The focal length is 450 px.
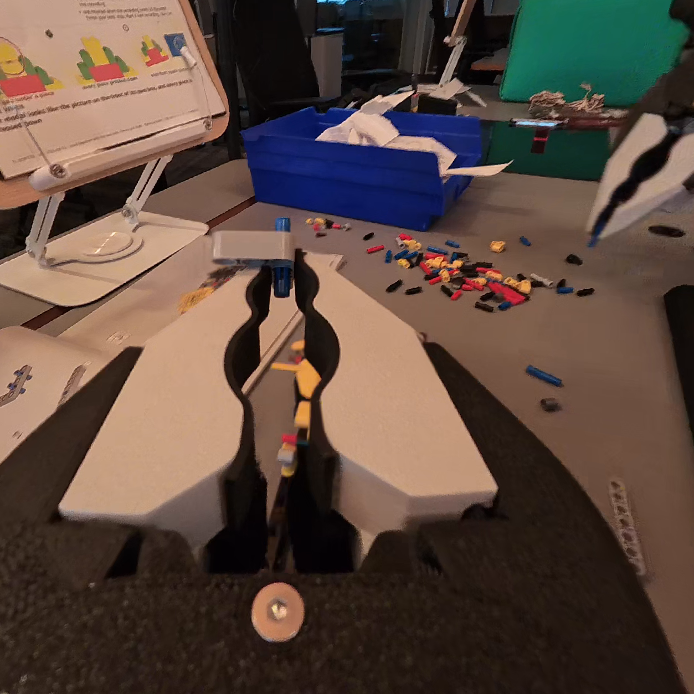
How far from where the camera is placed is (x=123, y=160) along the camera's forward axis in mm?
378

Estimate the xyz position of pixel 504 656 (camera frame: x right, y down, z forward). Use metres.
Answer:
(0.016, 0.031, 0.053)

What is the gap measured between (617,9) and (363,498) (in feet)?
4.91

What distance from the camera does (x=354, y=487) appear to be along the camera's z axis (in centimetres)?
7.2

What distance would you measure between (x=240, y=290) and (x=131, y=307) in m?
0.35

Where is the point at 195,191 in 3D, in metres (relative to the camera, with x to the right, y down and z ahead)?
(-0.252, -0.260, 0.683)

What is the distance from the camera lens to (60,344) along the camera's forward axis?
0.31 m

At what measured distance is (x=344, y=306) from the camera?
0.11m

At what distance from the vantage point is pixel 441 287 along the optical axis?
0.46 meters

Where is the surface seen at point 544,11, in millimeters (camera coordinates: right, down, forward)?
(510, -895, 1170)

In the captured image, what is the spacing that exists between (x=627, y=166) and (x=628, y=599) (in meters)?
0.42

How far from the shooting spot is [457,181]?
0.58m

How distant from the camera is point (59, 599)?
2.10 inches

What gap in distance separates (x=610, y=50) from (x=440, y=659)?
1.51 m

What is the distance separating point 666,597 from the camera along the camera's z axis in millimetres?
246

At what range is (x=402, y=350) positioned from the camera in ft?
0.32
